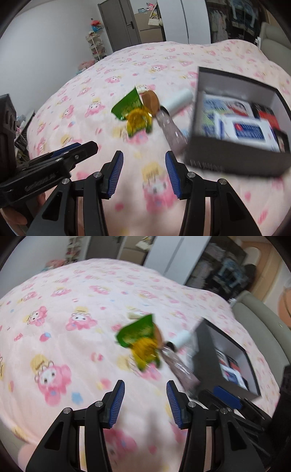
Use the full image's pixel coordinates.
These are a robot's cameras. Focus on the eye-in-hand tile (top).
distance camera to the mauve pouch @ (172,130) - 0.237m
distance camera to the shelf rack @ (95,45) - 1.874m
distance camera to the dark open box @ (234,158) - 0.122m
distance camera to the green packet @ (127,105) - 0.319m
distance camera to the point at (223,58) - 0.547m
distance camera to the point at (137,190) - 0.183m
